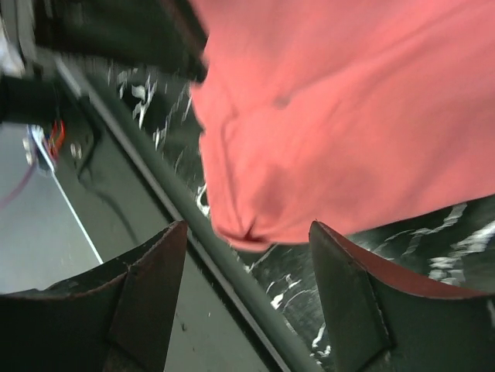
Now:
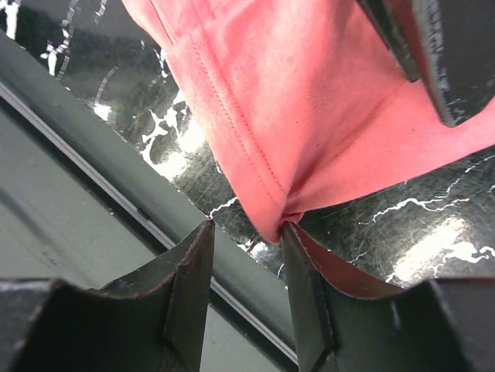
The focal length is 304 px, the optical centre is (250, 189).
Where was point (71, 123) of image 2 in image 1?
[162, 175]
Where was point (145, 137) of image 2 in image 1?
[199, 189]
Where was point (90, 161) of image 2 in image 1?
[169, 199]
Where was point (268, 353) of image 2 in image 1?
[257, 349]
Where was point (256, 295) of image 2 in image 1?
[254, 305]
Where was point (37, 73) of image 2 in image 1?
[149, 144]
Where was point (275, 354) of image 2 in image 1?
[262, 352]
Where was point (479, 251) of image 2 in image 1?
hidden
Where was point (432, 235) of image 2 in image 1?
hidden
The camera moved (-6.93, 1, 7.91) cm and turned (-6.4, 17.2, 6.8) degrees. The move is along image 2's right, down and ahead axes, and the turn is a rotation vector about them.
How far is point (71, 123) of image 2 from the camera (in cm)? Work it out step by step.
In image 1: (162, 175)
Lens distortion: small
With the camera's turn undone = (162, 175) rotated by (6.4, -17.2, -6.8) degrees = (45, 154)
Disparity in y = 154 - 123 = 31 px
Pixels from centre = 154 - 189 = -35 px
Depth = (focal length * move down - pixels from centre * move ahead) / disparity = (304 * 1 - (-35) * 7.91) / 31 = (304 - (-276.85)) / 31 = 580.85 / 31 = 18.7 cm
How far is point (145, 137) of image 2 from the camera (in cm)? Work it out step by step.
In image 1: (199, 189)
Lens distortion: small
With the camera's turn undone = (199, 189) rotated by (6.4, -17.2, -6.8) degrees = (95, 166)
Disparity in x = 95 - 145 = -50 px
Pixels from centre = 95 - 250 = -155 px
Depth = (focal length * move right - pixels from centre * move ahead) / disparity = (304 * (-6.93) - (-155) * 7.91) / (-50) = (-2106.72 - (-1226.05)) / (-50) = -880.67 / (-50) = 17.6 cm
